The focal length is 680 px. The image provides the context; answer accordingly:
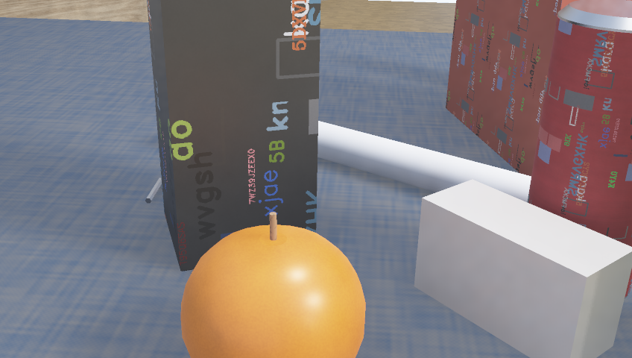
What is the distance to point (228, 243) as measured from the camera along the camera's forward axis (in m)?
0.25

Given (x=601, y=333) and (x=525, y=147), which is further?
(x=525, y=147)

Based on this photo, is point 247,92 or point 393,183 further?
point 393,183

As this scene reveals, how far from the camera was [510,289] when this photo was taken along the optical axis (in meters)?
0.28

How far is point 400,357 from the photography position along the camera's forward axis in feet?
0.93

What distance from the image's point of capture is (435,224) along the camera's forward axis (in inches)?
12.26

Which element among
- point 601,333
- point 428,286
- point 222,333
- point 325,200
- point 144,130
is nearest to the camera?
point 222,333

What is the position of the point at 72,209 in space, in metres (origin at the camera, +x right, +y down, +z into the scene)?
(-0.143, 0.018, 0.402)

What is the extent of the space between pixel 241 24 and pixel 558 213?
6.44 inches

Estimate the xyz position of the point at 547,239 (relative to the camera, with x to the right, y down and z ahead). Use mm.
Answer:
(95, 25, 280)

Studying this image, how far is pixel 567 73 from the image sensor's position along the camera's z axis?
0.28 m

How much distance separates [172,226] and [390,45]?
0.51m

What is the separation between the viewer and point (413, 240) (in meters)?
0.38

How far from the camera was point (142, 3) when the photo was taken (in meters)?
3.61

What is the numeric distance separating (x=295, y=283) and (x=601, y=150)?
5.68 inches

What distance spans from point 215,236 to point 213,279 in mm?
106

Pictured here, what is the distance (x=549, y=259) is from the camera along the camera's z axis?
0.27m

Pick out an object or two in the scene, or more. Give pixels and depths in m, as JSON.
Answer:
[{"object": "block", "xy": [522, 271], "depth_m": 0.278}]
